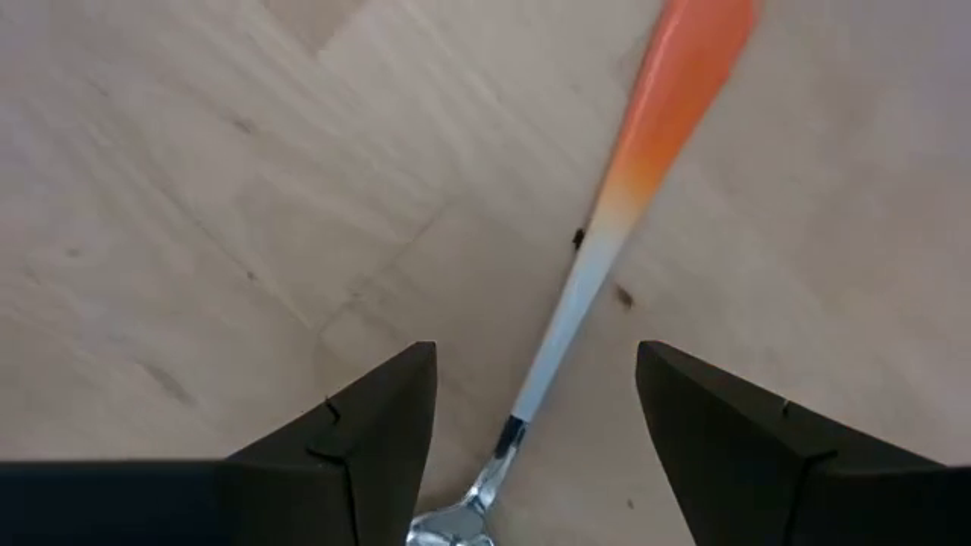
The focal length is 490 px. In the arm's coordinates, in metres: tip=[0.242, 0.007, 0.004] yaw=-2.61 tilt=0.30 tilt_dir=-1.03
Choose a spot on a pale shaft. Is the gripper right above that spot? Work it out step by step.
Pale shaft: at (569, 328)
Spot straight below the gripper: (531, 346)
Gap right in the image ≈ 0.010 m
Gap up in the image ≈ 0.005 m
Image right, in the arm's axes = (cos(yaw), sin(yaw)) = (cos(-2.61), sin(-2.61)) = (-0.862, -0.507)
Image up, in the arm's axes = (-sin(yaw), cos(yaw)) = (0.507, -0.862)
Move = gap right · image right + gap up · image up = 0.010 · (-0.862, -0.507) + 0.005 · (0.507, -0.862) = (-0.006, -0.009) m
New position = tip + move = (0.242, 0.007) + (-0.006, -0.009) = (0.236, -0.002) m
Distance to move = √((-0.006)² + (-0.009)²) = 0.011 m
Lined up (within 0.02 m)? 0.011 < 0.02, so yes
